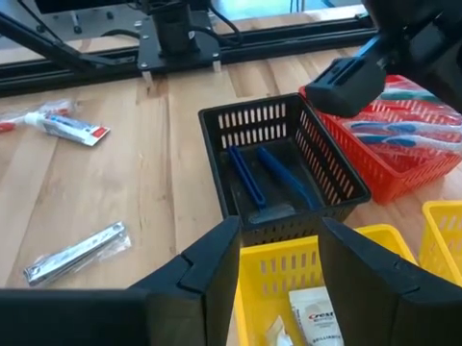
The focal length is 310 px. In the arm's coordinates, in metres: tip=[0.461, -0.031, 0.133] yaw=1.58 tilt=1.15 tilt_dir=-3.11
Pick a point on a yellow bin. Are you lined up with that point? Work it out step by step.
Yellow bin: at (279, 264)
Where the gripper would land if lowered straight down: (283, 338)
Gap right in the image: about -0.001 m
Gap up in the image: about 0.043 m
Image right, in the arm's axes = (cos(yaw), sin(yaw)) = (cos(1.58), sin(1.58)) = (-0.009, 1.000)
Image up, in the arm's axes = (-sin(yaw), cos(yaw)) = (-1.000, -0.009)
Move = gap right * image right + gap up * image up = -0.001 * (-0.009, 1.000) + 0.043 * (-1.000, -0.009) = (-0.043, -0.001) m
New position = tip + move = (0.461, -0.031) + (-0.043, -0.001) = (0.418, -0.032) m
Distance to move = sqrt((-0.043)^2 + (-0.001)^2) = 0.043 m
Lined up (within 0.02 m)? 0.043 >= 0.02, so no
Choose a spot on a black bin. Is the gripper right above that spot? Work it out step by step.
Black bin: at (274, 123)
Where the gripper would land if lowered straight down: (283, 338)
Gap right in the image: about 0.003 m
Gap up in the image: about 0.219 m
Image right, in the arm's axes = (cos(yaw), sin(yaw)) = (cos(1.58), sin(1.58)) = (-0.009, 1.000)
Image up, in the arm's axes = (-sin(yaw), cos(yaw)) = (-1.000, -0.009)
Move = gap right * image right + gap up * image up = 0.003 * (-0.009, 1.000) + 0.219 * (-1.000, -0.009) = (-0.219, 0.001) m
New position = tip + move = (0.461, -0.031) + (-0.219, 0.001) = (0.242, -0.030) m
Distance to move = sqrt((-0.219)^2 + 0.001^2) = 0.219 m
Lined up (within 0.02 m)? 0.219 >= 0.02, so no
